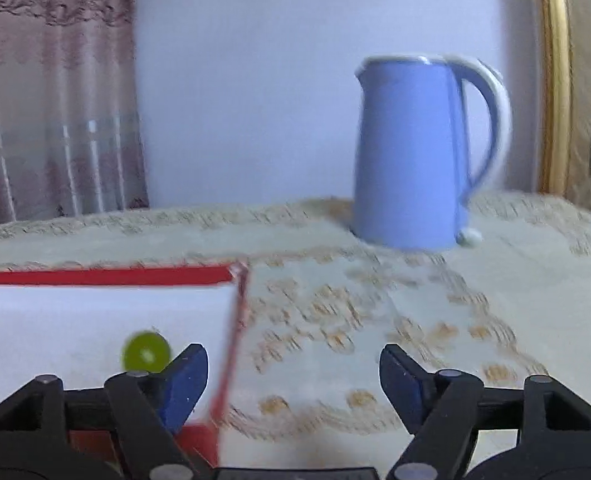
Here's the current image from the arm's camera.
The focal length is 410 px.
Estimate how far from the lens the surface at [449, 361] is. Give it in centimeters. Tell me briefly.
The range from the camera to the surface at [449, 361] is 27 cm.
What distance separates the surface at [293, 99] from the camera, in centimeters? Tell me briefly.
Seen from the camera, the surface at [293, 99] lies at a depth of 112 cm.
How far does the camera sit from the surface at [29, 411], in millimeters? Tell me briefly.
From the lens, the surface at [29, 411] is about 74 mm away.
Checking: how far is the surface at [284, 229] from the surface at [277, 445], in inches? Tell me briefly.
The surface at [277, 445] lies at a distance from the surface at [284, 229] of about 15 in.
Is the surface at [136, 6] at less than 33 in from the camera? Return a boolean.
false
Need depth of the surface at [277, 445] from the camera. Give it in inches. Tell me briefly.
From the viewpoint of this photo, the surface at [277, 445] is 8 in away.
